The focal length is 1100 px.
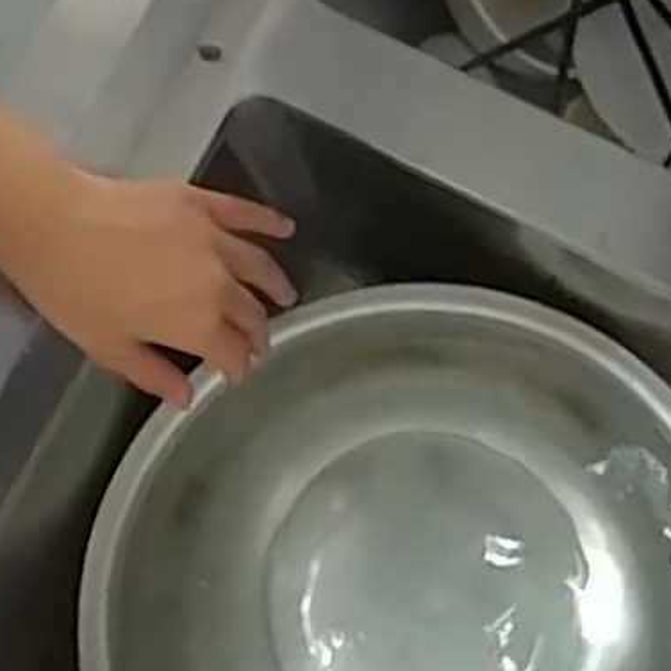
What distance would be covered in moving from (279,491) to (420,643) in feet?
0.43

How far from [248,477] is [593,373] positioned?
8.33 inches

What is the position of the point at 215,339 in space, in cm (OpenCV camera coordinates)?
(-5.2, 0.2, 48.1)

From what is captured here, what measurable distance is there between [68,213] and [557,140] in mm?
218

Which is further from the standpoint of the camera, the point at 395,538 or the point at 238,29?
the point at 395,538

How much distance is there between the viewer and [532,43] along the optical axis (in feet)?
2.37

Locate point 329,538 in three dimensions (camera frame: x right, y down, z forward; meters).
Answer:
(-0.004, 0.130, 0.699)

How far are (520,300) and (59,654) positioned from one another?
0.30m

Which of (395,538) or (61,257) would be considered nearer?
(61,257)

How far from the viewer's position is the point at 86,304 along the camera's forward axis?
45.2cm

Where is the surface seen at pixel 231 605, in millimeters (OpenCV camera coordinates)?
(-61, 159, 644)

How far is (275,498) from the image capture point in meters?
0.66

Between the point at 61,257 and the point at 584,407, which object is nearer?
the point at 61,257

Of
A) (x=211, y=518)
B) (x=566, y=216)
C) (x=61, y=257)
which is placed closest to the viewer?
(x=61, y=257)

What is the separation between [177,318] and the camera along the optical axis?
1.519 feet

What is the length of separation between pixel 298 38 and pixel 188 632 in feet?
1.11

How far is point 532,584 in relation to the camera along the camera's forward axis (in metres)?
0.65

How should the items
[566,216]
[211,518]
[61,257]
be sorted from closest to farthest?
[61,257], [566,216], [211,518]

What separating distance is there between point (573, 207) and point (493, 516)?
248 millimetres

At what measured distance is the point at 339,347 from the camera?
25.99 inches

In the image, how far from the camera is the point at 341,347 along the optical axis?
66.0 cm

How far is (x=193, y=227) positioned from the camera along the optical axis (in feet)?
1.53

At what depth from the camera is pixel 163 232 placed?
454mm
